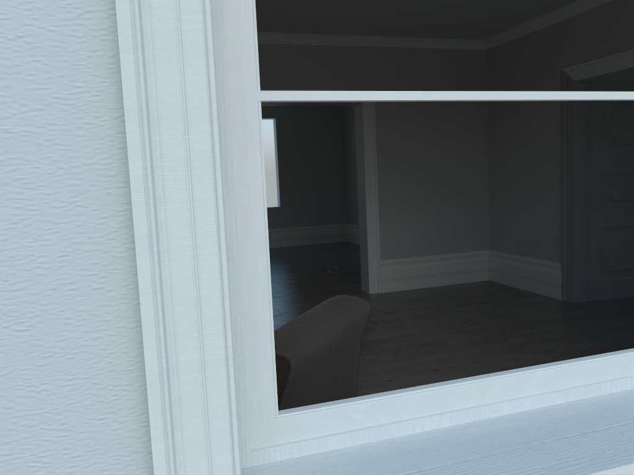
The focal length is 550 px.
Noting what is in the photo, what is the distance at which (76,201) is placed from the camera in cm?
78

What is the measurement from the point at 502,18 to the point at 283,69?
7.14 ft

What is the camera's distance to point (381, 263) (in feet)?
19.8

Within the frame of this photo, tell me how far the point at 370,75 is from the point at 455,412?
5124 mm

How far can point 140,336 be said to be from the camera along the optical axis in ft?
2.68

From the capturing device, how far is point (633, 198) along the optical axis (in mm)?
5257

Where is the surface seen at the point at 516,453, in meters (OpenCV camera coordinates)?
(0.37, 0.41, 1.03)

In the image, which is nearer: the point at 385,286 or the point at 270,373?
the point at 270,373

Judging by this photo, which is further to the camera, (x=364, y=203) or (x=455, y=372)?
(x=364, y=203)

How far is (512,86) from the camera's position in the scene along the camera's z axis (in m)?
5.86

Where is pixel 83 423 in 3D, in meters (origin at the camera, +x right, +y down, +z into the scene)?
(-0.34, 0.28, 0.80)

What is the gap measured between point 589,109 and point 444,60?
1.69m

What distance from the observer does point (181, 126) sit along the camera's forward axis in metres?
0.80

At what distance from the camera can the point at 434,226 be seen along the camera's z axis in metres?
6.22

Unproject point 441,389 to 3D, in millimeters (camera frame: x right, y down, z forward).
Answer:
(261, 325, 1148)

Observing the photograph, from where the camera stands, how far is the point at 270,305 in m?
1.02

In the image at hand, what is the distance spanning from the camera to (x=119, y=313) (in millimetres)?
805

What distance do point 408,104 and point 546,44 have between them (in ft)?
4.79

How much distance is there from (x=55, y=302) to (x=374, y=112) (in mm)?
5340

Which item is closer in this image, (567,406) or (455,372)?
(567,406)

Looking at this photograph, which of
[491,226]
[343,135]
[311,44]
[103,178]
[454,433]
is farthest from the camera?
[343,135]

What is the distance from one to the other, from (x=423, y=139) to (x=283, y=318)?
2543 mm

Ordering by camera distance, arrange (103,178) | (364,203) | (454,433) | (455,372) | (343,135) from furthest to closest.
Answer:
(343,135), (364,203), (455,372), (454,433), (103,178)
